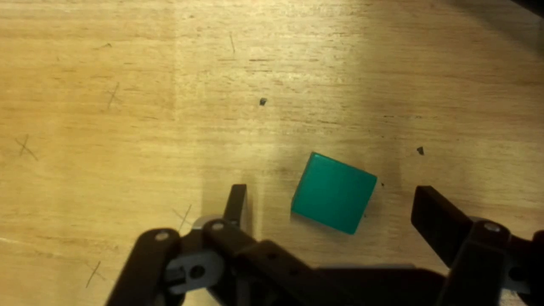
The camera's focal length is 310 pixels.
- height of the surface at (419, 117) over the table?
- 0.0 centimetres
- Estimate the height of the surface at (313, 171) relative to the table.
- 2.9 centimetres
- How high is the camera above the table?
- 17.3 centimetres
